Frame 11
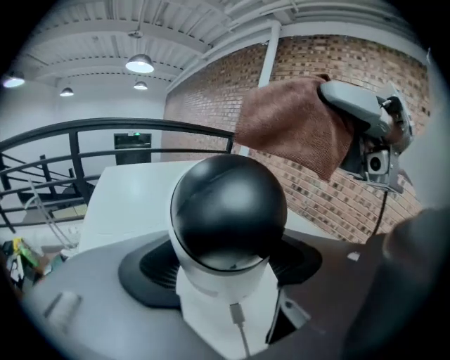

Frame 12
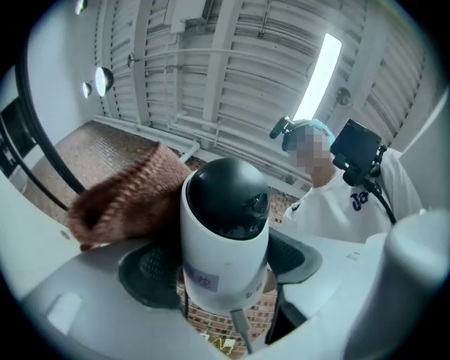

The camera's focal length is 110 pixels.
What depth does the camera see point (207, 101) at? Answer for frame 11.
1.75 m.
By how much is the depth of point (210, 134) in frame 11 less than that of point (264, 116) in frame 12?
0.54 m.
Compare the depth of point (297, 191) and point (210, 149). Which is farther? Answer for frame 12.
Point (210, 149).
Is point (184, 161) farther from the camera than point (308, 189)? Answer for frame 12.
No.
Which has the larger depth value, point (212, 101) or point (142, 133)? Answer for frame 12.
Point (142, 133).
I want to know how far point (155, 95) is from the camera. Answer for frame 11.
3.71 m.
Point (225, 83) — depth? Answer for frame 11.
1.36 m.
